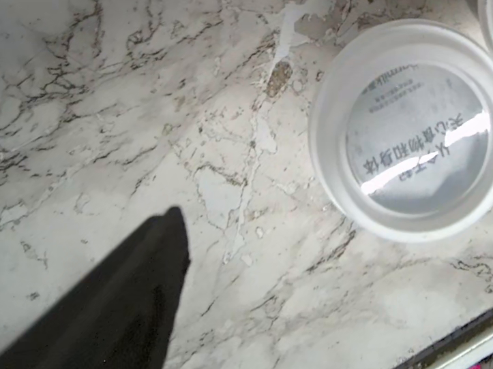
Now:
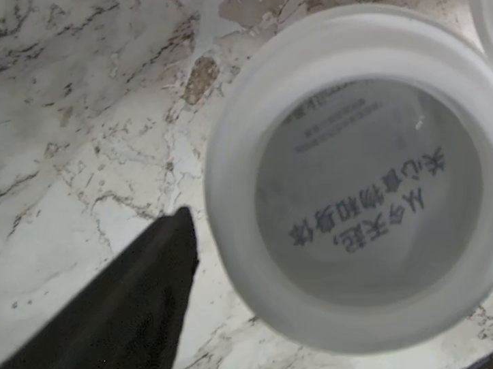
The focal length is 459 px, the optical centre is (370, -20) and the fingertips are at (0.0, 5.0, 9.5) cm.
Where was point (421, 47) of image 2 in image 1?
[449, 45]
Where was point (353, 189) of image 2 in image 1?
[404, 138]
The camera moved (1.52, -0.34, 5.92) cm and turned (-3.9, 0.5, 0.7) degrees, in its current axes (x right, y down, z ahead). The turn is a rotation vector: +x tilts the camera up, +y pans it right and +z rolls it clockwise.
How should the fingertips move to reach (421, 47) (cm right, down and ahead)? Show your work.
Same point in image 1: (449, 45)
Lens distortion: small
Corrected for the turn = (449, 45) rotated by (3.9, -0.5, -0.7) degrees = (445, 12)
Parallax in y = 12 - 47 = -35 px
Pixels from centre = 12 - (-20) = 32 px
Depth = (focal length × move down - pixels from centre × move ahead) / parallax = (459 × (-0.34) - 32 × 5.92) / (-35) = (-156.06 - 189.44) / (-35) = -345.5 / (-35) = 9.9 cm
Right of the camera = (x - centre x) × depth / focal length = (421 - 370) × 9.9 / 459 = 1.1 cm
Down from the camera = (y - centre y) × depth / focal length = (47 - (-20)) × 9.9 / 459 = 1.4 cm
From the fingertips = (right, down, depth) - fingertips = (1.1, 1.4, 9.9) - (0.0, 5.0, 9.5) = (1.1, -3.6, 0.4) cm
Between the fingers? no
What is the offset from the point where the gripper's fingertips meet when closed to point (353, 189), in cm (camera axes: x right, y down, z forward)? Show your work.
Same point in image 1: (404, 138)
Lens distortion: small
Corrected for the turn = (404, 138) rotated by (3.9, -0.5, -0.7) degrees = (401, 103)
Parallax in y = 103 - 189 = -86 px
Pixels from centre = 103 - (-20) = 123 px
Depth = (focal length × move down - pixels from centre × move ahead) / parallax = (459 × (-0.34) - 123 × 5.92) / (-86) = (-156.06 - 728.16) / (-86) = -884.22 / (-86) = 10.3 cm
Right of the camera ≈ -0.4 cm
Down from the camera ≈ 4.4 cm
From the fingertips = (right, down, depth) - fingertips = (-0.4, 4.4, 10.3) - (0.0, 5.0, 9.5) = (-0.4, -0.6, 0.8) cm
Between the fingers? maybe
